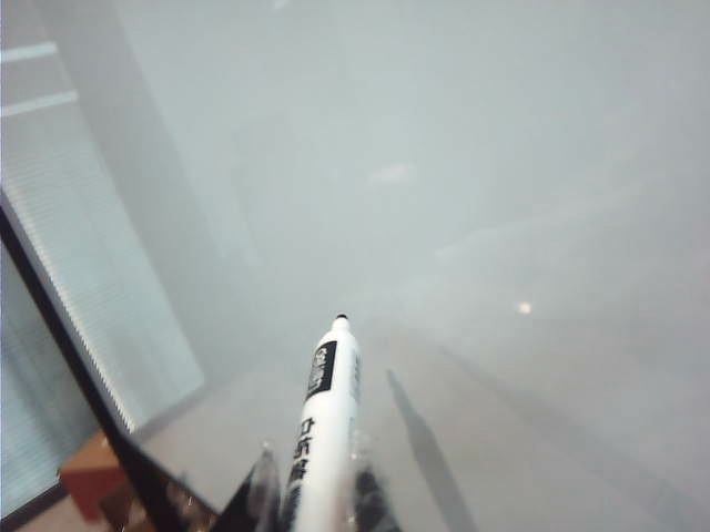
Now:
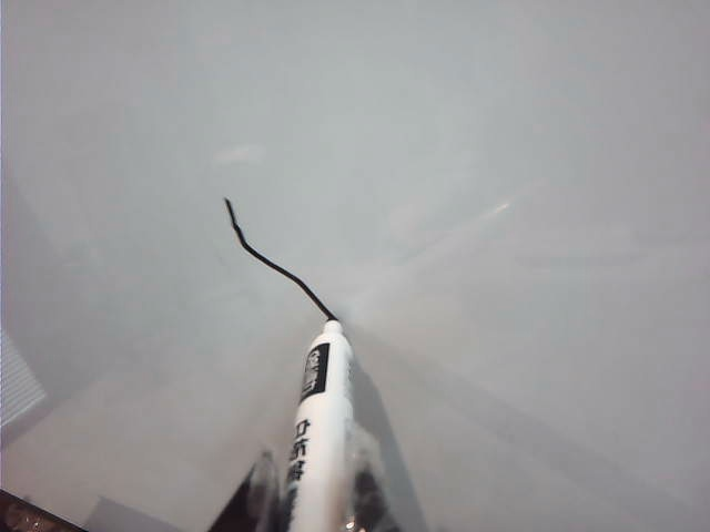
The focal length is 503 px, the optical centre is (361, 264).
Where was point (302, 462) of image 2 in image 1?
on the gripper
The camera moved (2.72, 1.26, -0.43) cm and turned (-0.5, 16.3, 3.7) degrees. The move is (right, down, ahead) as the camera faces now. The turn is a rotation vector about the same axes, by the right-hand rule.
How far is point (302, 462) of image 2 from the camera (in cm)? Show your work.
Match in image 1: it moves with the camera, so can't triangulate
Depth by eye ≈ 10.5 cm
